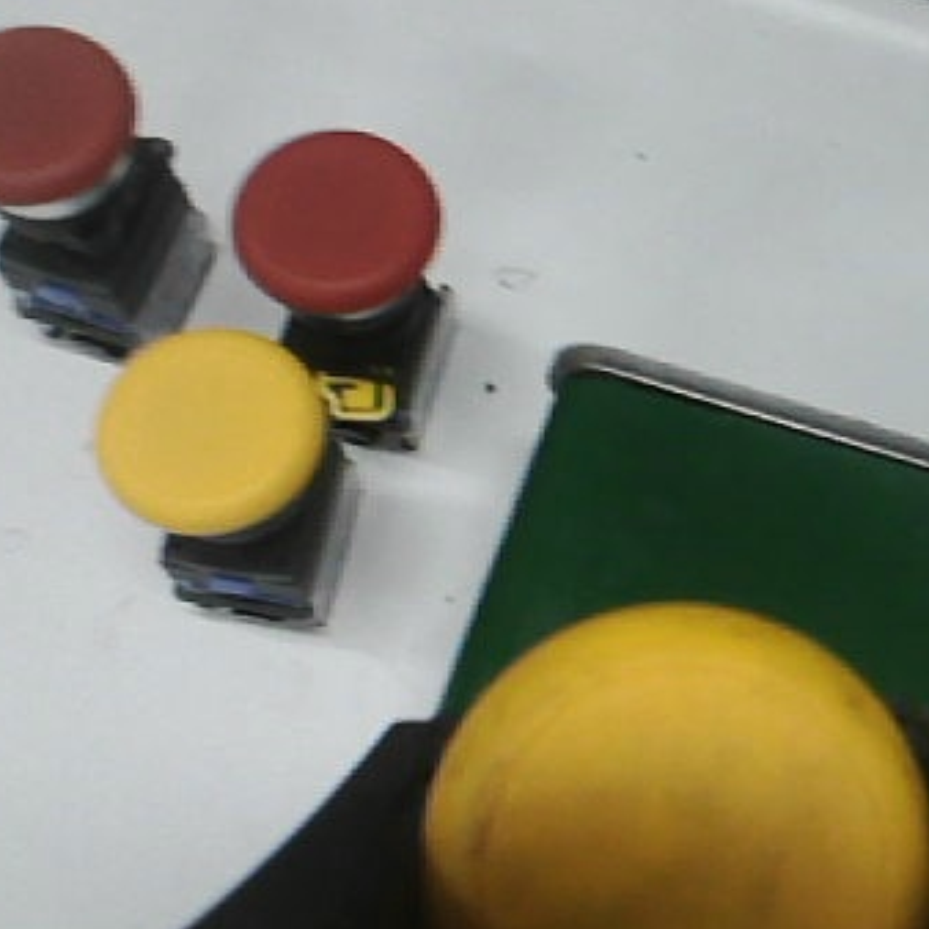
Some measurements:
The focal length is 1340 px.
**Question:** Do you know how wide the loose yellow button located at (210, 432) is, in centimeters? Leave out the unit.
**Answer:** 3.7

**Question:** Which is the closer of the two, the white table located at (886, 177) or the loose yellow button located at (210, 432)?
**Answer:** loose yellow button

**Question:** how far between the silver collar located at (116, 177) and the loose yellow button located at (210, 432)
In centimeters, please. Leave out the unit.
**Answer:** 6.4

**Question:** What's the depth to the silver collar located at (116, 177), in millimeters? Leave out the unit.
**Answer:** 262

